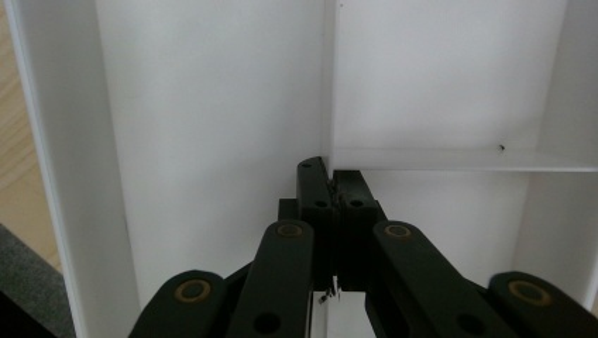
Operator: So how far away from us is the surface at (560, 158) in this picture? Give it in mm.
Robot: It's about 131 mm away.
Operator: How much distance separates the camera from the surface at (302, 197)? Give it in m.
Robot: Roughly 0.087 m.
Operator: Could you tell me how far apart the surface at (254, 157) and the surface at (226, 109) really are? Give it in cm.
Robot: ~2.5 cm
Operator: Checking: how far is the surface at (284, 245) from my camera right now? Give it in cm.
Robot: Somewhere near 6.9 cm.
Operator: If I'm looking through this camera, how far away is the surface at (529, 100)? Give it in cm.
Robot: I'd estimate 13.5 cm.
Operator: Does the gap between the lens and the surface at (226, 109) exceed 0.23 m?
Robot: no
